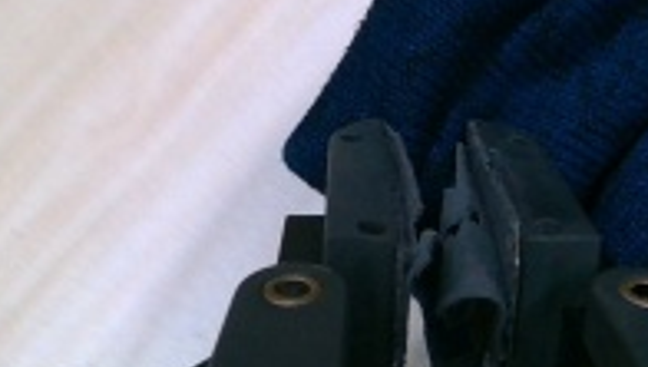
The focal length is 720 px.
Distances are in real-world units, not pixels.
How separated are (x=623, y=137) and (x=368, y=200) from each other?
0.157ft

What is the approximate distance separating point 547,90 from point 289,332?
71 mm

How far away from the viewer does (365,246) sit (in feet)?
0.26

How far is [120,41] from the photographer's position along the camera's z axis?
0.23 metres

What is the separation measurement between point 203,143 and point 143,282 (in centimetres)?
4.2

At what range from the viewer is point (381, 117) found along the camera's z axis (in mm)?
113

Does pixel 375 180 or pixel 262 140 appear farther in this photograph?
pixel 262 140

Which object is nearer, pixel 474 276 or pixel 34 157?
pixel 474 276

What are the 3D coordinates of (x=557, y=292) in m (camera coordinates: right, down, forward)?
(0.025, 0.012, 0.076)

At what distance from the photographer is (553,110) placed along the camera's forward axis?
117 millimetres

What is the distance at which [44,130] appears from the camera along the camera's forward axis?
222 millimetres

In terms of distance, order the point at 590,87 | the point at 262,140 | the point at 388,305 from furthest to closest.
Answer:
the point at 262,140
the point at 590,87
the point at 388,305

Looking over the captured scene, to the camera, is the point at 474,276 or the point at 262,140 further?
the point at 262,140

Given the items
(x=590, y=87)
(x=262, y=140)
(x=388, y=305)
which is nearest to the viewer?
(x=388, y=305)

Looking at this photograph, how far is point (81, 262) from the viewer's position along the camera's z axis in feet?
0.68

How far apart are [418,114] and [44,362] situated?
13.8 cm

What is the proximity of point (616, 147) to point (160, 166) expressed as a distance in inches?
5.43

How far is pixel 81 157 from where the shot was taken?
0.22m

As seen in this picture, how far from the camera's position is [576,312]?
75 millimetres

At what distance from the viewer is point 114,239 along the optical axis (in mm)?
207

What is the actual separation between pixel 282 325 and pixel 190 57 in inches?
6.52

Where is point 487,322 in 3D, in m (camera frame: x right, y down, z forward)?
(0.019, 0.016, 0.082)

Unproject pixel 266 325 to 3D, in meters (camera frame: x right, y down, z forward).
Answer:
(-0.005, 0.013, 0.069)
